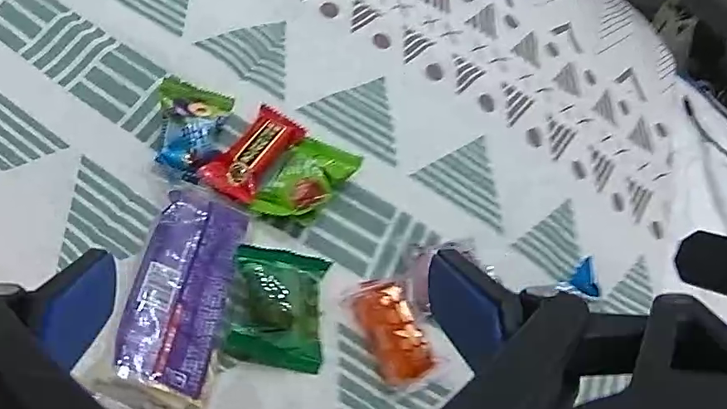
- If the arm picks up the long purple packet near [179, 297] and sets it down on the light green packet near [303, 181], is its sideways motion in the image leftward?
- no
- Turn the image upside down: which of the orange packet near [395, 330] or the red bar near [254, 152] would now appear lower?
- the red bar
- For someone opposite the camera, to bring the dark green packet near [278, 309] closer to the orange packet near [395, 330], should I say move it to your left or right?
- left
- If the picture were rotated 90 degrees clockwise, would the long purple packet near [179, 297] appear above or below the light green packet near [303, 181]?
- above
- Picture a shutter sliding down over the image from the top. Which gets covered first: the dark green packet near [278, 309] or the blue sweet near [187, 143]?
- the blue sweet
